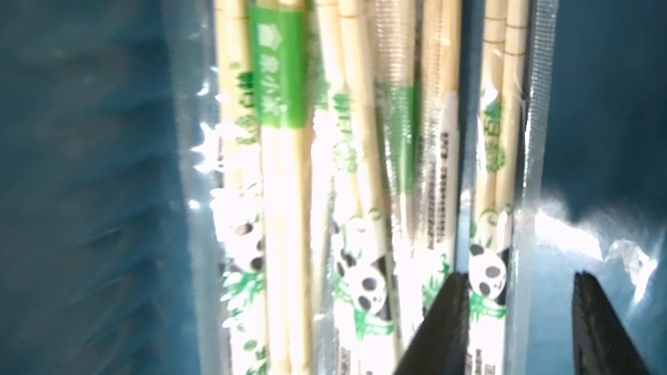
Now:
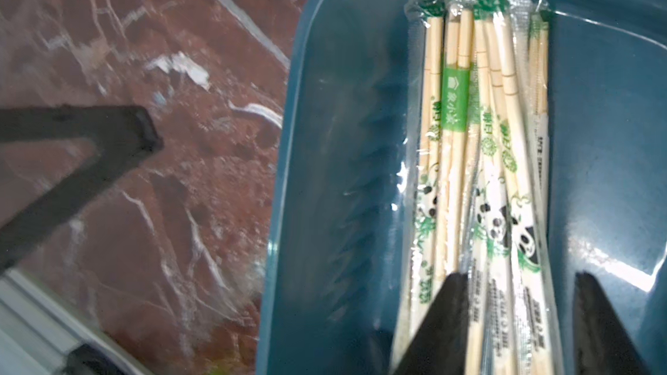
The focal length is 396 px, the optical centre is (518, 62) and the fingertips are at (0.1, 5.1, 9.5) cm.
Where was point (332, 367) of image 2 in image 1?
out of view
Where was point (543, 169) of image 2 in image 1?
[449, 186]
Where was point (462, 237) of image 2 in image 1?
[314, 302]
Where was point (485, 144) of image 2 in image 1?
[340, 152]
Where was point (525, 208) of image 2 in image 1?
[420, 254]
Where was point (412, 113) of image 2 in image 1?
[198, 93]
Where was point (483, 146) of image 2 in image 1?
[337, 155]
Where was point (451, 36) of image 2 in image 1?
out of view
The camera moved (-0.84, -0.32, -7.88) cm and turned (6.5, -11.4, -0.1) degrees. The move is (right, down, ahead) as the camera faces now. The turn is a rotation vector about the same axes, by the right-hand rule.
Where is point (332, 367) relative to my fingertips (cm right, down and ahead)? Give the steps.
Same point in image 1: out of view, so can't triangulate
Depth ≈ 20.0 cm
Right of the camera ≈ -9.4 cm
Down from the camera ≈ 14.4 cm
Offset = (right, down, depth) - fingertips = (-9.4, 14.4, 20.0) - (0.1, 5.1, 9.5) = (-9.5, 9.3, 10.5) cm
Would closing now pinch that exact spot? no
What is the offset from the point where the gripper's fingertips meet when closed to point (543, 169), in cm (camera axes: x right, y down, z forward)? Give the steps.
Same point in image 1: (449, 186)
Lens distortion: small
Corrected for the turn = (449, 186) rotated by (-6.5, 11.4, 0.1) degrees = (527, 235)
Disparity in y = 235 - 169 = 66 px
Pixels from centre = 235 - 62 = 173 px
Depth = (focal length * move down - pixels from centre * move ahead) / disparity = (396 * (-0.32) - 173 * (-7.88)) / 66 = (-126.72 - (-1363.24)) / 66 = 1236.52 / 66 = 18.7 cm
Right of the camera ≈ 1.2 cm
Down from the camera ≈ 4.7 cm
Offset = (right, down, depth) - fingertips = (1.2, 4.7, 18.7) - (0.1, 5.1, 9.5) = (1.1, -0.4, 9.2) cm
Would closing now pinch that exact spot? no
